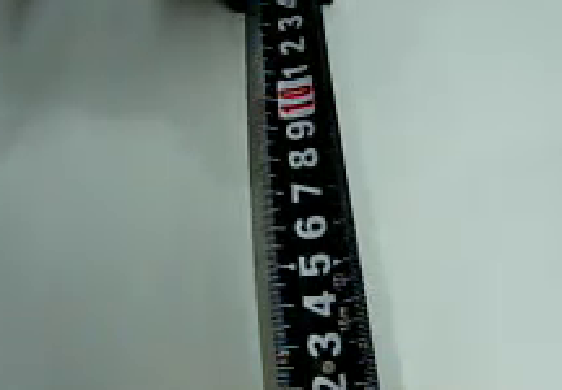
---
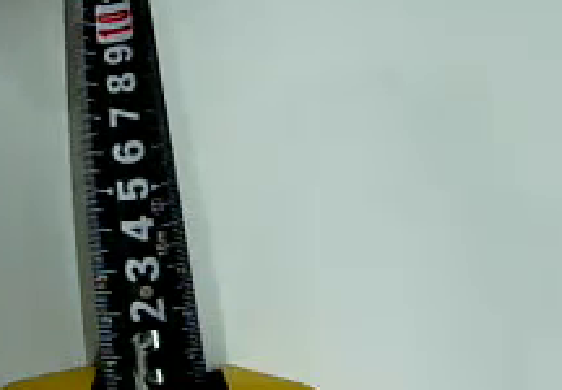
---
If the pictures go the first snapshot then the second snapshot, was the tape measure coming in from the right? yes
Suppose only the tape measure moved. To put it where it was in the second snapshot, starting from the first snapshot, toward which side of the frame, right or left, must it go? left
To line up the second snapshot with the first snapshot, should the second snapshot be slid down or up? down
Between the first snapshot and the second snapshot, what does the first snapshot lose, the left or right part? right
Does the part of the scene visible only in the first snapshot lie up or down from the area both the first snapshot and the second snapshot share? up
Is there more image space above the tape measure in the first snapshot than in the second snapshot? yes
